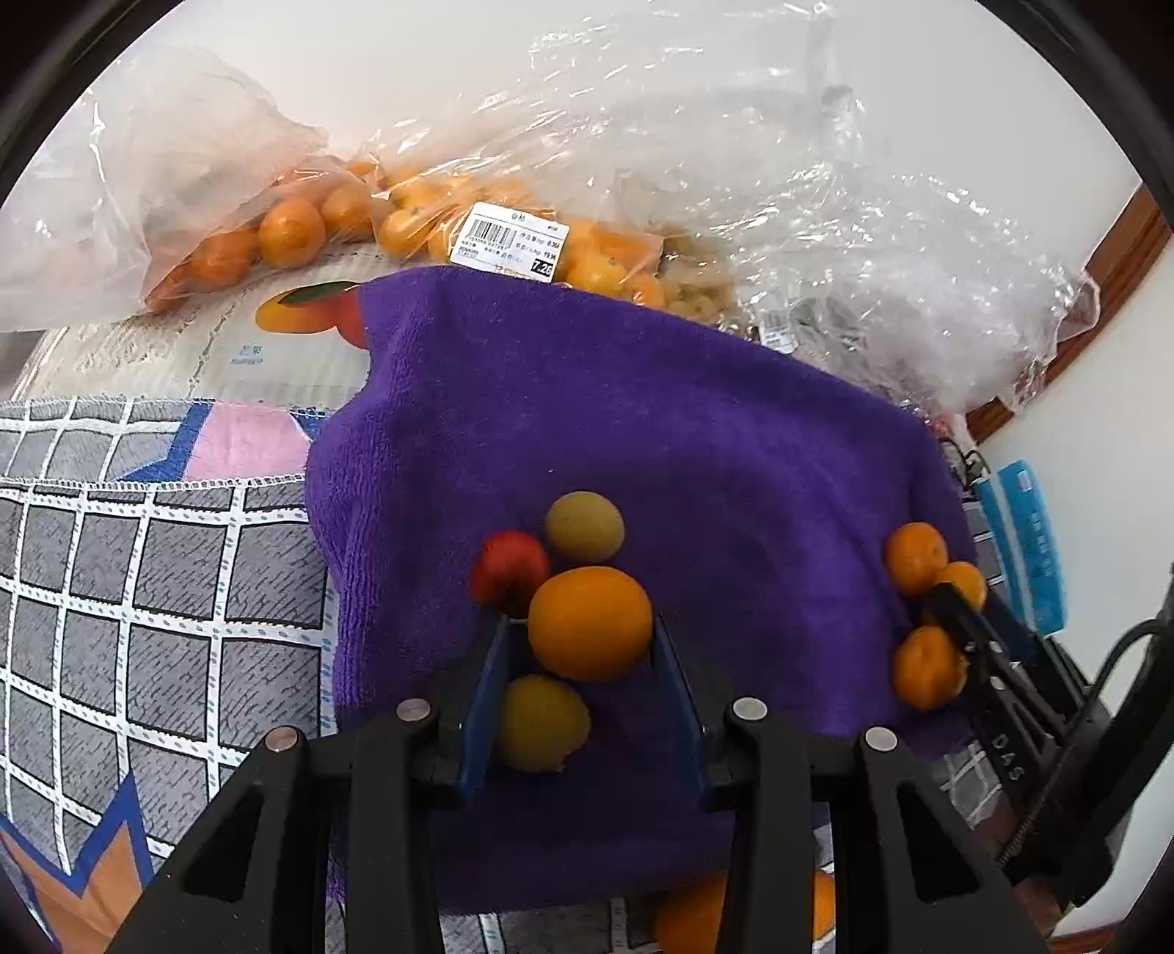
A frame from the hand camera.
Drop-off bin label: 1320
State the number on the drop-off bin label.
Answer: The drop-off bin label is 1320.
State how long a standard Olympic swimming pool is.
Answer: A standard Olympic swimming pool is 50 metres long.
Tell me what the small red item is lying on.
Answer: A purple towel
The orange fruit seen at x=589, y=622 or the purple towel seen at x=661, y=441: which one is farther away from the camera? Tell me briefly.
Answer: The purple towel is further.
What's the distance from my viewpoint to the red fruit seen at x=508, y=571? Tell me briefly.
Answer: That's 12.2 cm.
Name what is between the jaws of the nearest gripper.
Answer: An orange fruit
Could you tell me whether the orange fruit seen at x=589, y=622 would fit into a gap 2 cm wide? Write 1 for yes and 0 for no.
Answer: 0
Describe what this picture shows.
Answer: Two black grippers reach over a purple towel with small orange, red and yellowish fruits on it, with clear plastic bags of fruit behind and a grey checked cloth to the left.
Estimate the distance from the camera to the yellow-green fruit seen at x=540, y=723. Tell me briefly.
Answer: Its depth is about 10.5 cm.
